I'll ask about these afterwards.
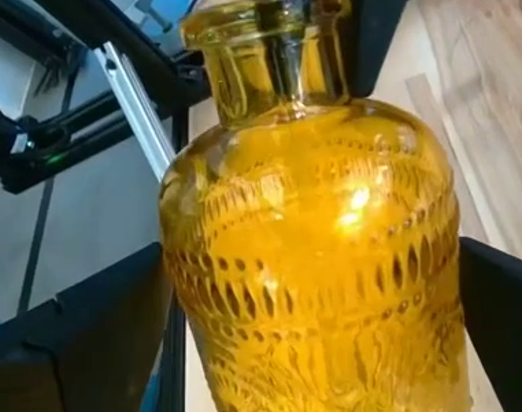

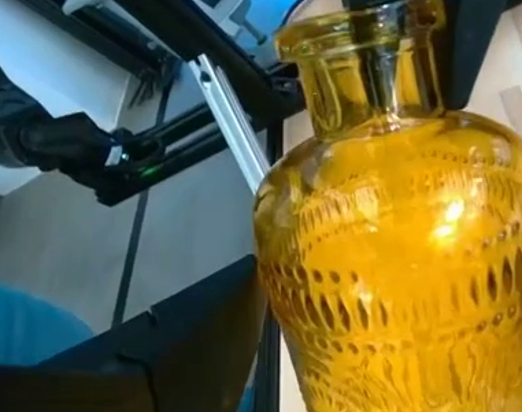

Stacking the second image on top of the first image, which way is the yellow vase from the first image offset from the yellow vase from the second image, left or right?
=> left
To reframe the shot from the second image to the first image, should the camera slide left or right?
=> right
